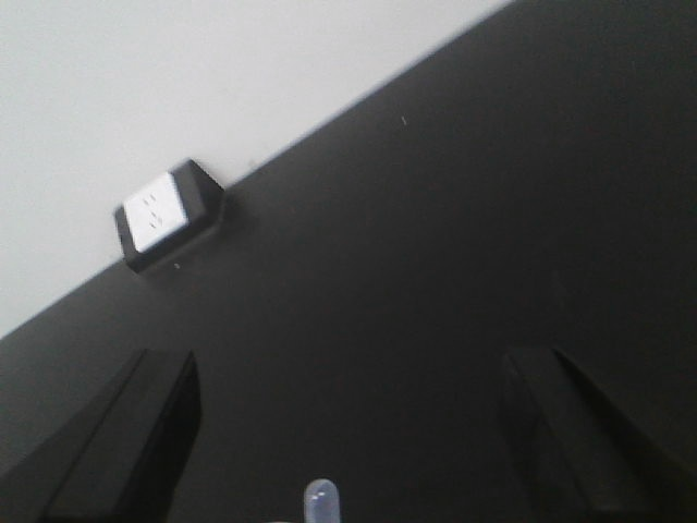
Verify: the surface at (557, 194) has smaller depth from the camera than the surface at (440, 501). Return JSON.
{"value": false}
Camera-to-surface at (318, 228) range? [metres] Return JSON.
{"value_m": 0.539}
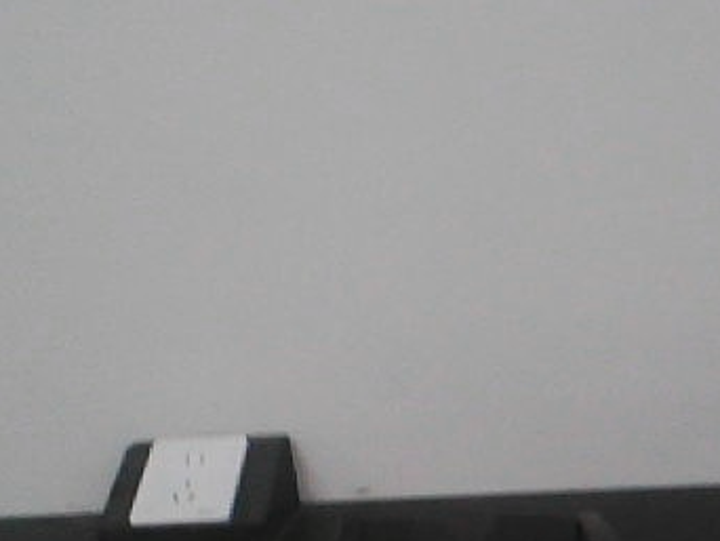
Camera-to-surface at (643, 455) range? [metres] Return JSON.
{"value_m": 0.831}
